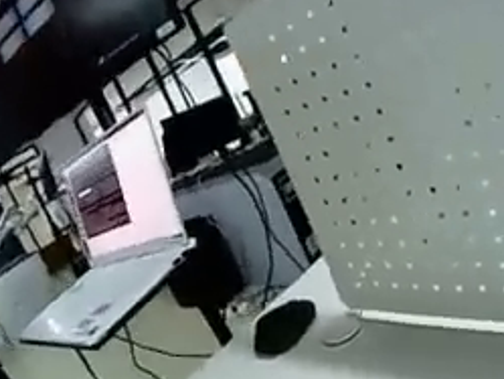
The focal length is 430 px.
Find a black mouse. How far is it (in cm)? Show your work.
Position in the image: (280, 327)
Edge pixels: (253, 344), (315, 310)
Size in the image = sqrt((315 - 253)**2 + (344 - 310)**2) = 71 px
Physical size ~ 9.3 cm
Distance = focal length * physical size / size in the image = 430 * 9.3 / 71 = 56.3 cm
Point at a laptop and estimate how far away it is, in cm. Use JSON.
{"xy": [136, 242], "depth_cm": 78.5}
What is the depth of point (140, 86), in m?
5.62
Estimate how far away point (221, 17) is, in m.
4.18
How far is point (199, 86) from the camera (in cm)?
486.1
